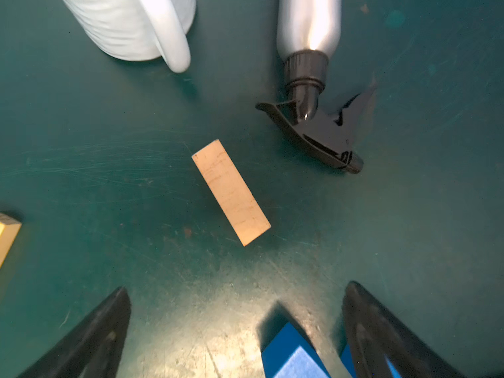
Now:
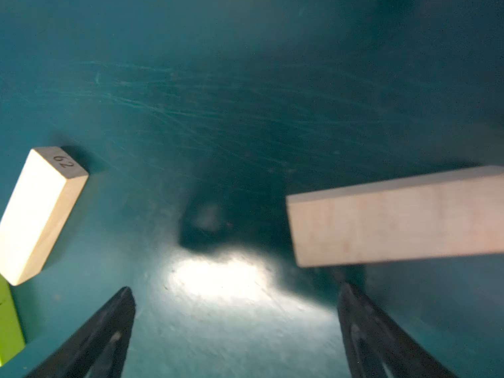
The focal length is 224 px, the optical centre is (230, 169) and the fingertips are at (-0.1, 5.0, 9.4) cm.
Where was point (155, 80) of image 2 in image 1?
[66, 154]
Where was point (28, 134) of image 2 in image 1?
out of view
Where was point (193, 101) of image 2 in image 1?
[90, 159]
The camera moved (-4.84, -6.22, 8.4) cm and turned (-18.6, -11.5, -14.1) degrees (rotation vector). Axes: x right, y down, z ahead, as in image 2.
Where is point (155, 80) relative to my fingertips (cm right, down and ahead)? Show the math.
In image 1: (66, 154)
Lens distortion: small
Corrected for the turn = (66, 154) rotated by (18.6, 11.5, 14.1) degrees = (131, 48)
Disparity in y = 48 − 80 = -32 px
Pixels from centre = 48 − 169 = -121 px
Depth = (focal length × move down − pixels from centre × move ahead) ÷ disparity = (224 × (-6.22) − (-121) × 8.4) ÷ (-32) = (-1393.28 − (-1016.4)) ÷ (-32) = -376.88 ÷ (-32) = 11.8 cm
Right of the camera ≈ -4.0 cm
Down from the camera ≈ -4.4 cm
Offset = (right, down, depth) − fingertips = (-4.0, -4.4, 11.8) − (-0.1, 5.0, 9.4) = (-3.9, -9.4, 2.4) cm
Is that point where the fingertips would close? no
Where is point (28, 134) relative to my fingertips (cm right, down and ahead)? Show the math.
In image 1: out of view, so can't triangulate
Depth by eye ≈ 13.0 cm
Right of the camera ≈ -11.8 cm
Down from the camera ≈ -1.9 cm
Offset = (right, down, depth) − fingertips = (-11.8, -1.9, 13.0) − (-0.1, 5.0, 9.4) = (-11.7, -6.9, 3.6) cm
Is that point where the fingertips would close? no
